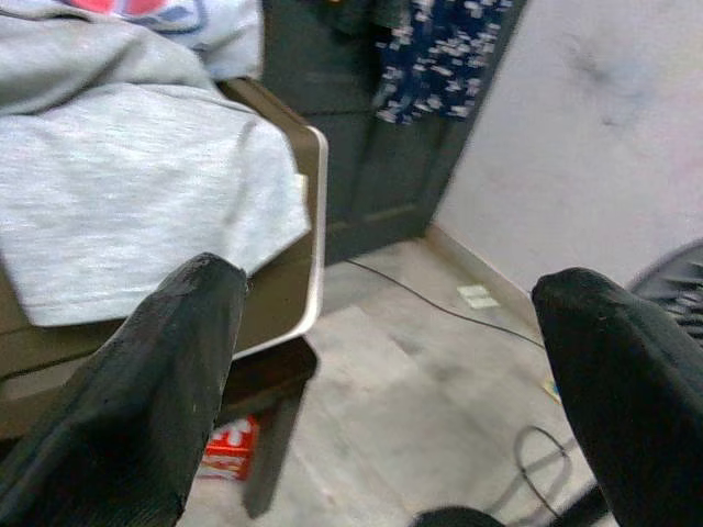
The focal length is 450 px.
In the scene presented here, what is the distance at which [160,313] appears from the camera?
0.070 metres

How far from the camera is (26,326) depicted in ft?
0.904

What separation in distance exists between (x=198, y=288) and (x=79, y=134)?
23.8cm

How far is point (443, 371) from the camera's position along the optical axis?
1.106 meters

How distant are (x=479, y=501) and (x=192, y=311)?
0.980m

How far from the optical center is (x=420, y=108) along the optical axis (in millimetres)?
971

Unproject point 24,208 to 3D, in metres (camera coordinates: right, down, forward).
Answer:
(-0.184, -0.030, 0.247)

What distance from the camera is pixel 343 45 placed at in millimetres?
881

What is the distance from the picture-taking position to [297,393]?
56.3cm

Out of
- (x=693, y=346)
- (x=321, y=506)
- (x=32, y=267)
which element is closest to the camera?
(x=693, y=346)

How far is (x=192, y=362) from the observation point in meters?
0.070

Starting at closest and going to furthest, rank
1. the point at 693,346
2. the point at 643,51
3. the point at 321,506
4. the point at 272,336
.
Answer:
the point at 693,346, the point at 272,336, the point at 321,506, the point at 643,51

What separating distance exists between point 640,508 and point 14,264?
300mm

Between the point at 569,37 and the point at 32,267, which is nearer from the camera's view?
the point at 32,267

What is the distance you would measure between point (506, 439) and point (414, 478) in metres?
0.252

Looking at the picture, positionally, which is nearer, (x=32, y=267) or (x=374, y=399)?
(x=32, y=267)

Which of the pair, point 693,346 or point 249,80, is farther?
point 249,80

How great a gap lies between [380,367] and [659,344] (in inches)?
40.79

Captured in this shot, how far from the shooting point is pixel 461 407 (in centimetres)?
103.6

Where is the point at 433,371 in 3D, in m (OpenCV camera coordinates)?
(0.203, 0.277, 1.099)

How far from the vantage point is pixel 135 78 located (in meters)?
0.294

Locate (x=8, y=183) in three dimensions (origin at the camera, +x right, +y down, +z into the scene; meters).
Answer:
(-0.191, -0.043, 0.244)

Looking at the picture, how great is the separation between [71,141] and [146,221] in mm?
61
